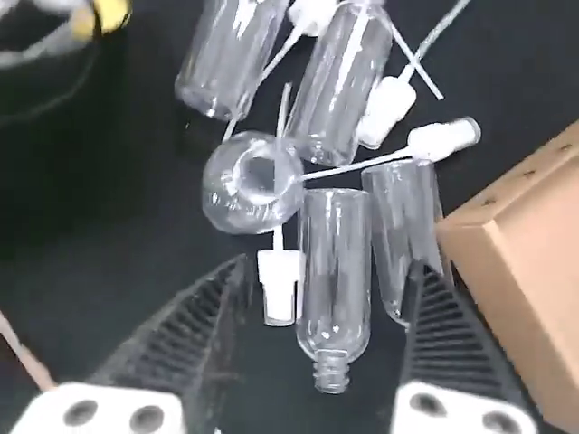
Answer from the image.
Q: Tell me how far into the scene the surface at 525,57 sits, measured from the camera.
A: 11.2 inches or so.
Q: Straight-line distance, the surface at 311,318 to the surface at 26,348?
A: roughly 6.0 inches
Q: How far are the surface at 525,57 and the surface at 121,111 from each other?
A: About 10.5 inches, straight-line.
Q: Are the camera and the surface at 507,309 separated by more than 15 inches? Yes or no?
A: No.
